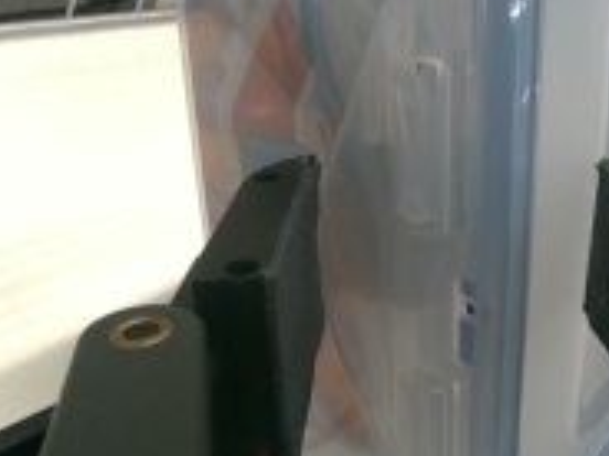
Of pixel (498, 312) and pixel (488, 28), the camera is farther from pixel (498, 312).
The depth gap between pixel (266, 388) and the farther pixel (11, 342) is 29 cm.
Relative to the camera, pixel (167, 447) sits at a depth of 6 cm.
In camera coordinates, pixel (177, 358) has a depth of 7 cm.
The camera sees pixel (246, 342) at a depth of 8 cm.
